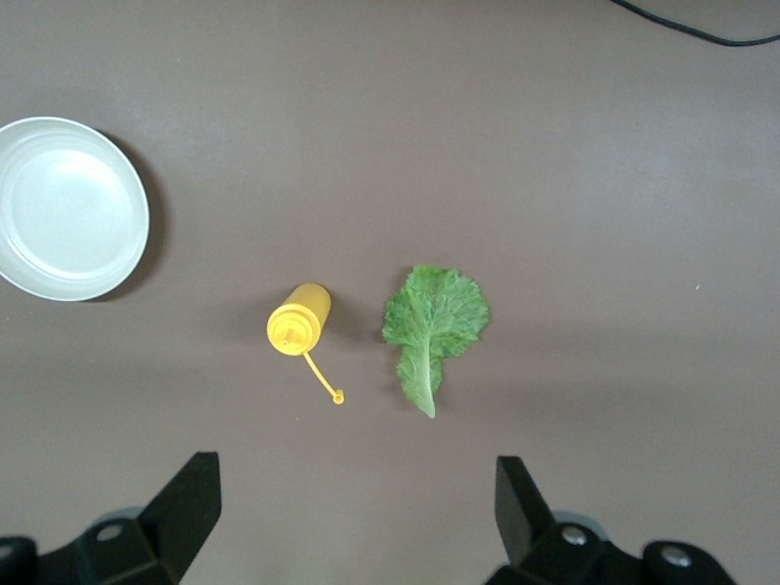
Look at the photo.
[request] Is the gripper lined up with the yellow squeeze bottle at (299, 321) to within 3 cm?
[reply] Nope.
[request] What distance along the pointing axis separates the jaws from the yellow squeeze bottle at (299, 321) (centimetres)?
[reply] Around 25.1 cm.
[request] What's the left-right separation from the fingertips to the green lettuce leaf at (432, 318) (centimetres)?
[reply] Right by 5.9 cm.
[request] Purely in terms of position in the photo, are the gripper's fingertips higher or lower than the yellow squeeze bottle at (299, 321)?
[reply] Lower.
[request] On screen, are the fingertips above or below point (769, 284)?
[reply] Below.
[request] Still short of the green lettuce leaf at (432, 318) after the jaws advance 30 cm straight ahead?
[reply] Yep.
